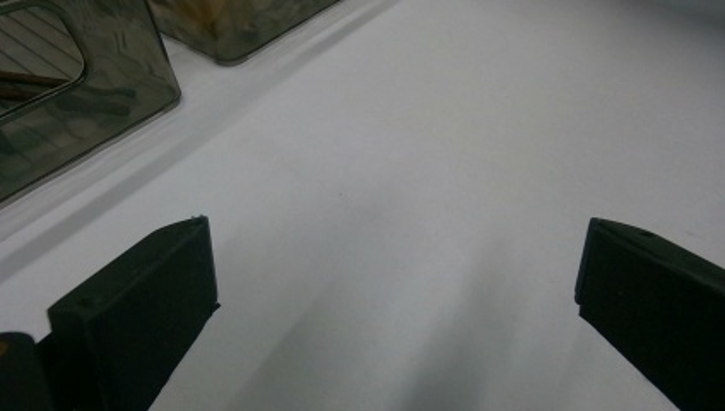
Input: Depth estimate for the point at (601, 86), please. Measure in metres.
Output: roughly 0.222 metres
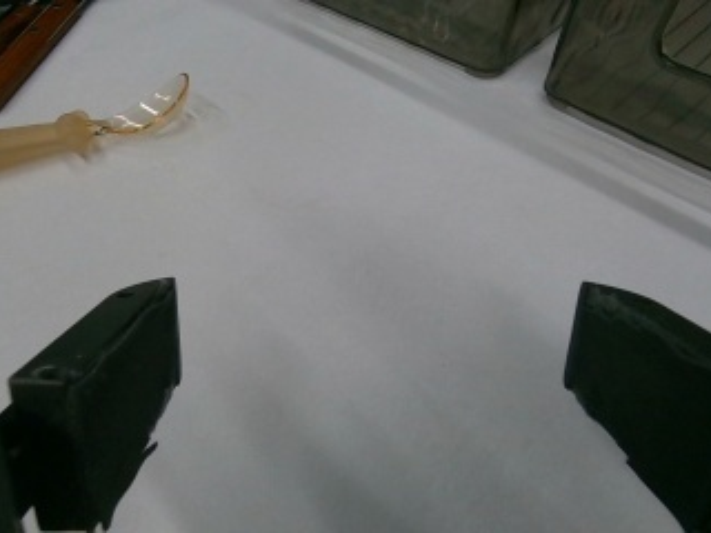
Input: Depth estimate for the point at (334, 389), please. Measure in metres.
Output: roughly 0.137 metres
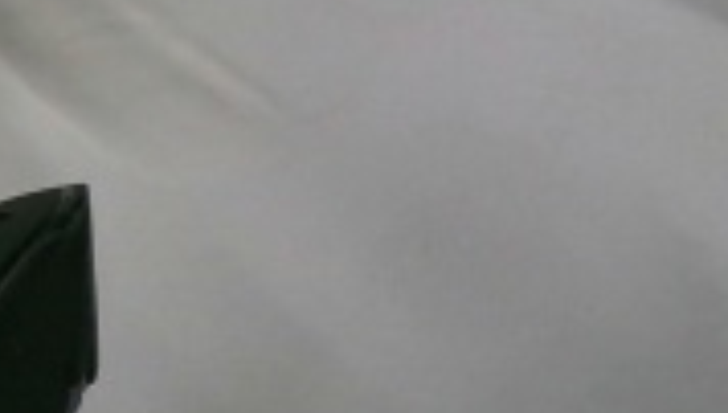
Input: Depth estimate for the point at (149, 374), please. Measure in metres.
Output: roughly 0.146 metres
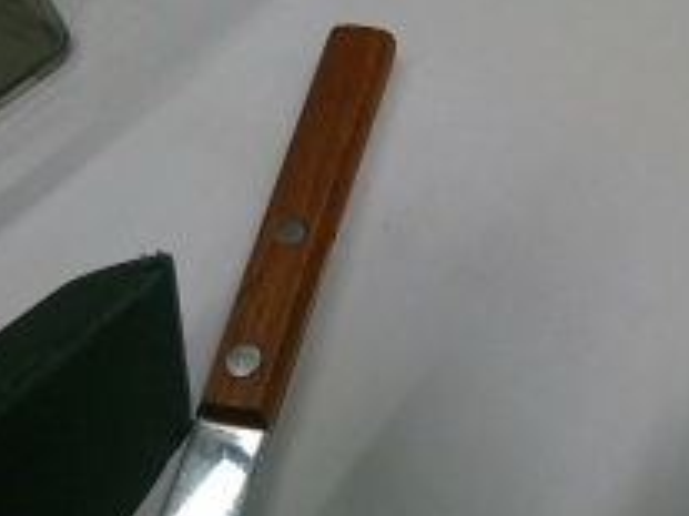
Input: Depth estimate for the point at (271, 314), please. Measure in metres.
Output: roughly 0.136 metres
